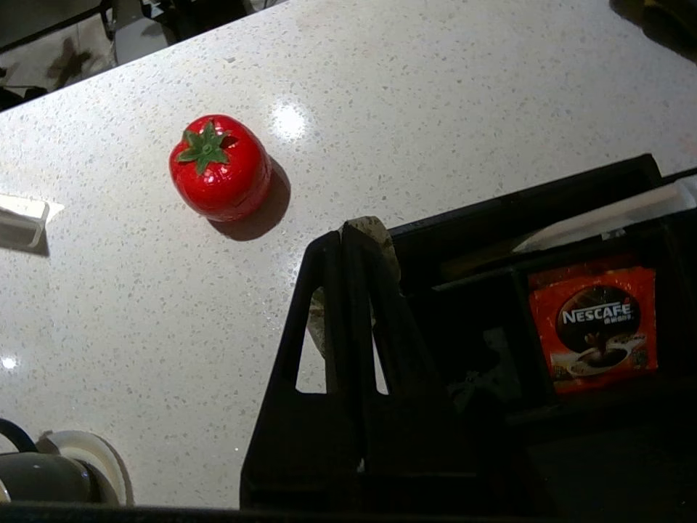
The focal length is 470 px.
Input: Depth check: which is nearer the camera, the tea bag at column 377, row 236 or the spot at pixel column 429, row 248? Tell me briefly.
Output: the tea bag at column 377, row 236
Input: What's the additional depth of the spot at pixel column 102, row 97 compared with the spot at pixel column 637, row 394? Roughly is fine. Tell me briefly.
Output: Estimated 7 in.
Input: How far back from the lens is the spot at pixel column 653, row 319? Roughly is fine. Tell me briefly.
Output: Its depth is about 11 in.
Input: How far apart, point to point, are the tea bag at column 377, row 236 and the spot at pixel column 653, row 319? Roughly is fine. Tell me briefly.
Output: The distance is about 9 in.
Input: The spot at pixel column 478, row 131 or the spot at pixel column 221, row 62: which one is farther away from the camera? Tell me briefly.
Output: the spot at pixel column 221, row 62
Input: Using depth, how far is the spot at pixel column 102, row 97 from the spot at pixel column 478, row 131? Roughly is fine. Tell me briefly.
Output: ~14 in
Input: Give the depth of the spot at pixel column 605, row 385 relative to the camera. Roughly is fine. Tell me briefly.
Output: 12 in or so.
